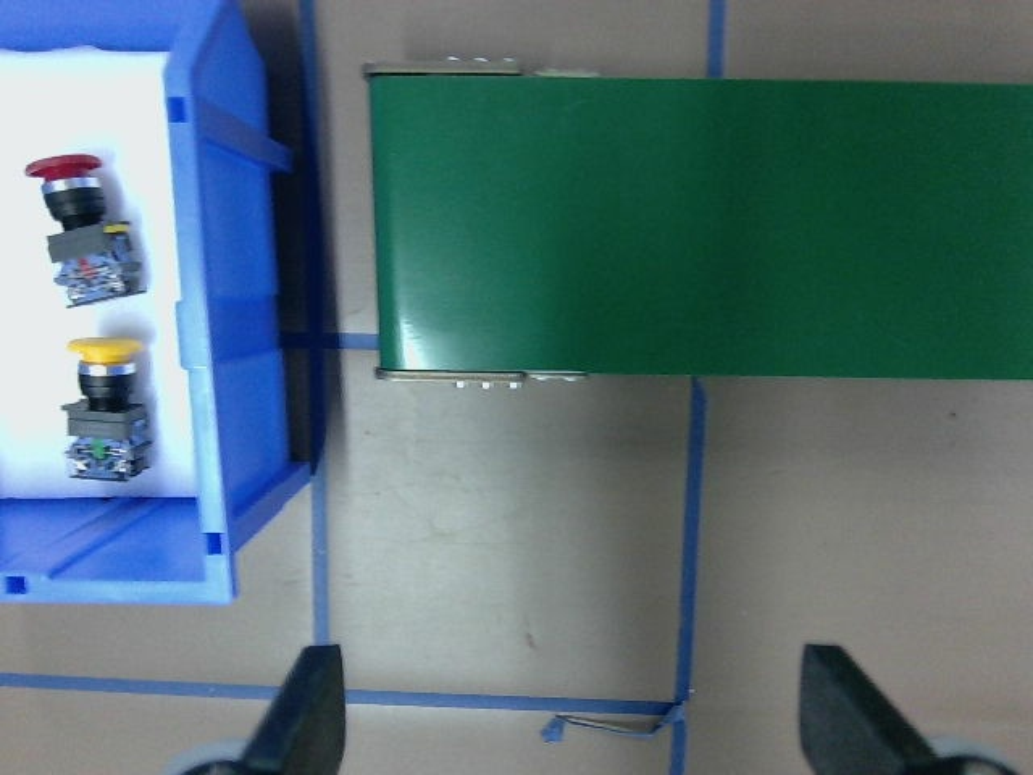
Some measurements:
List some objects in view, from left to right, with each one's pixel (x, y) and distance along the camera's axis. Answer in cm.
blue plastic bin: [118, 549], 37.9 cm
green conveyor belt: [523, 223], 38.7 cm

